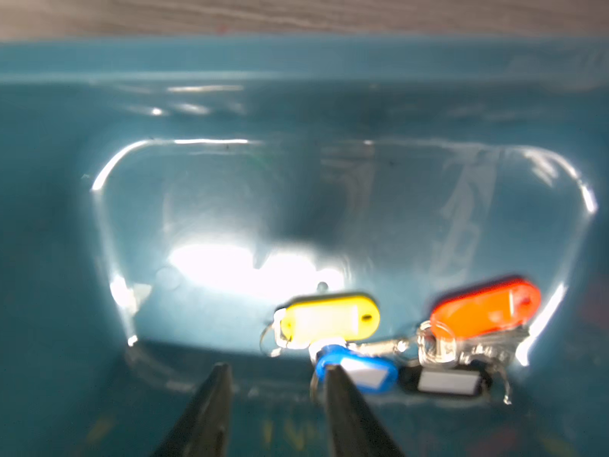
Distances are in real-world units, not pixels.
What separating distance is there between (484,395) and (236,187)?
0.167 m

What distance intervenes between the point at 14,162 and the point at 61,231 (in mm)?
32

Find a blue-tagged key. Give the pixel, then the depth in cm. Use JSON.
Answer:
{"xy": [361, 368], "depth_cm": 14.2}

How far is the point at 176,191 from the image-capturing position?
0.111 m

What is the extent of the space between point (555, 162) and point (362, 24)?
9.2 cm

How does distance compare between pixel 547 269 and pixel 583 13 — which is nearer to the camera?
pixel 583 13

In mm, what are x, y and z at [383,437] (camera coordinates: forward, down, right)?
(67, 50, 20)

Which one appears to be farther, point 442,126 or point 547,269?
point 547,269

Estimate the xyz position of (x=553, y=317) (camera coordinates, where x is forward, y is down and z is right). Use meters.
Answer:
(0.134, 0.040, 0.121)

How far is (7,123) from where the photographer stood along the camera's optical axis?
2.87 inches

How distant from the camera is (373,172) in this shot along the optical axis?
0.110 meters

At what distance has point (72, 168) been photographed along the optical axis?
100mm

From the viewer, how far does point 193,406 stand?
0.240 feet

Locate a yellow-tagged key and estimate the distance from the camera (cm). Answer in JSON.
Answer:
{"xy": [330, 316], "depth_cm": 13.2}

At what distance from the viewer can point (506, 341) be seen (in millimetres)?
139

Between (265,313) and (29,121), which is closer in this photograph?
(29,121)

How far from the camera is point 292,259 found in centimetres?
12.3

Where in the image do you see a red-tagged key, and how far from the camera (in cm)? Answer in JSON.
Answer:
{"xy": [483, 309], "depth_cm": 13.1}

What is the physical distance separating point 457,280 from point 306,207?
8.0 cm

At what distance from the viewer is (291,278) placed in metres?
0.127

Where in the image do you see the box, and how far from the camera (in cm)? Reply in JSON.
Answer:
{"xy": [286, 119], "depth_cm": 10.1}
